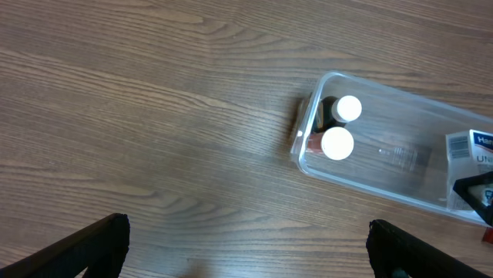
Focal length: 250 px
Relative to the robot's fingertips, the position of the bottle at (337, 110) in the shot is higher.
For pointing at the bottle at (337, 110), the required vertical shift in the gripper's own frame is down.
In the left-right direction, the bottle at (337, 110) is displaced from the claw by 10.5 cm right.
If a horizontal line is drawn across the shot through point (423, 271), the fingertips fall above it.
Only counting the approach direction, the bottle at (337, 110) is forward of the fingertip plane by 20.5 cm.
